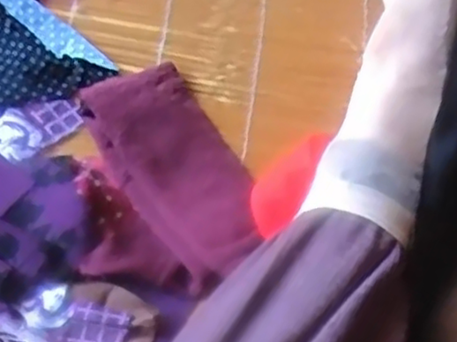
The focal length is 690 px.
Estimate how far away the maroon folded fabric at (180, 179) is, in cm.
41.9
